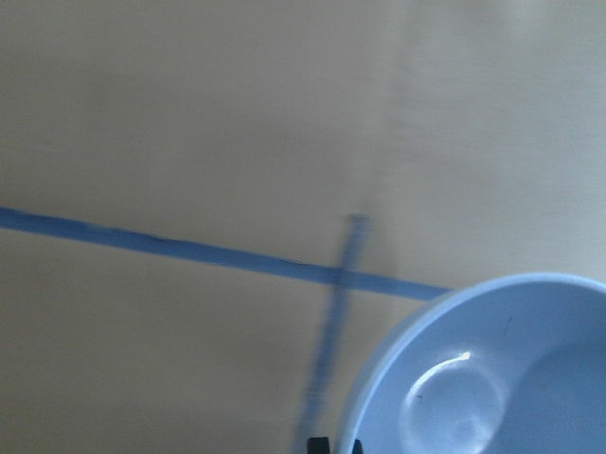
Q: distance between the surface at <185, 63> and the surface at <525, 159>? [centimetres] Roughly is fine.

23

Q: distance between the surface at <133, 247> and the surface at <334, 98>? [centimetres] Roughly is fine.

15

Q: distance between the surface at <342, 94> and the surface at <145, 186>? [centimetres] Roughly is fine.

13

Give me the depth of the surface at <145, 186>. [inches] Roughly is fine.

10

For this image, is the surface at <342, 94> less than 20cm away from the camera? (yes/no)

No.

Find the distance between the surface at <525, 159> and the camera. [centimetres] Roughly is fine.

30

